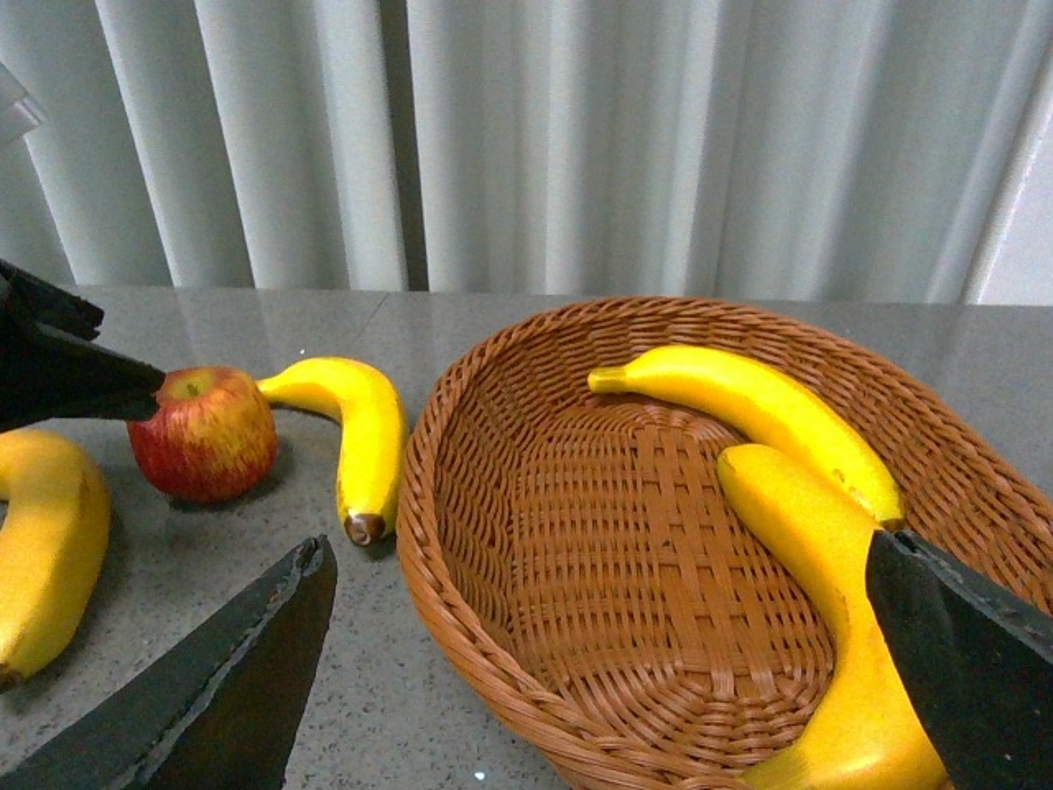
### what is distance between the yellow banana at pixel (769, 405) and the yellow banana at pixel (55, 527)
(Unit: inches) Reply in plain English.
The yellow banana at pixel (769, 405) and the yellow banana at pixel (55, 527) are 14.0 inches apart.

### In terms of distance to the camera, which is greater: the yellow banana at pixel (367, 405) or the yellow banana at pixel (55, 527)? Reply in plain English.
Of the two, the yellow banana at pixel (367, 405) and the yellow banana at pixel (55, 527), the farther is the yellow banana at pixel (367, 405).

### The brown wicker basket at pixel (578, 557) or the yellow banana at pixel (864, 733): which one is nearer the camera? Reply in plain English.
Of the yellow banana at pixel (864, 733) and the brown wicker basket at pixel (578, 557), the one nearer the lens is the yellow banana.

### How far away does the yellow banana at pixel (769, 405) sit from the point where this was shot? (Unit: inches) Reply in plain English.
Measured from the camera, the yellow banana at pixel (769, 405) is 14.3 inches away.

